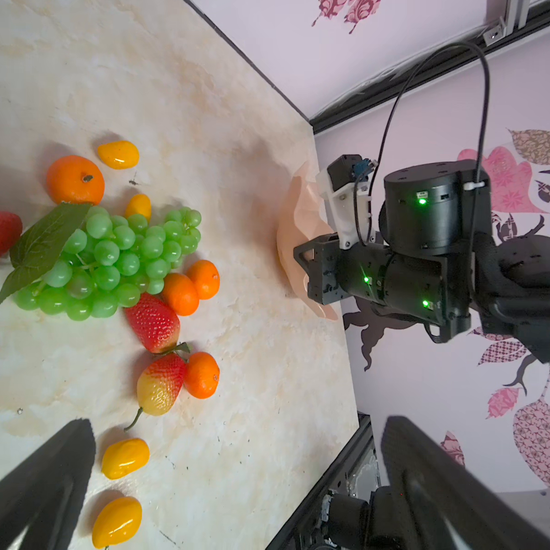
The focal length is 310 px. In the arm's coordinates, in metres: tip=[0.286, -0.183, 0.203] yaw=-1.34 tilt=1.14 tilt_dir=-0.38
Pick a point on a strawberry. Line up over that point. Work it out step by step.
Strawberry: pixel (159, 384)
Going straight down, the gripper lands at: (12, 413)
Gap right in the image ≈ 0.097 m
Gap up in the image ≈ 0.017 m
Image right, in the arm's axes = (cos(yaw), sin(yaw)) = (cos(-1.34), sin(-1.34)) = (0.229, -0.973)
Image up, in the arm's axes = (-sin(yaw), cos(yaw)) = (0.973, 0.229)
Move = gap right * image right + gap up * image up = 0.097 * (0.229, -0.973) + 0.017 * (0.973, 0.229) = (0.039, -0.090) m
Goal = tip + move = (0.286, -0.183) + (0.039, -0.090) = (0.325, -0.273) m
Distance to move = sqrt(0.039^2 + (-0.090)^2) = 0.098 m
Already lined up (within 0.02 m)? 0.098 >= 0.02, so no
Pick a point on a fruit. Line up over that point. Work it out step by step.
Fruit: pixel (76, 184)
Going straight down, the gripper lands at: (12, 413)
Gap right in the image ≈ -0.001 m
Gap up in the image ≈ 0.152 m
Image right, in the arm's axes = (cos(yaw), sin(yaw)) = (cos(-1.34), sin(-1.34)) = (0.229, -0.973)
Image up, in the arm's axes = (-sin(yaw), cos(yaw)) = (0.973, 0.229)
Move = gap right * image right + gap up * image up = -0.001 * (0.229, -0.973) + 0.152 * (0.973, 0.229) = (0.148, 0.036) m
Goal = tip + move = (0.286, -0.183) + (0.148, 0.036) = (0.434, -0.147) m
Distance to move = sqrt(0.148^2 + 0.036^2) = 0.152 m
Already lined up (within 0.02 m)? 0.152 >= 0.02, so no
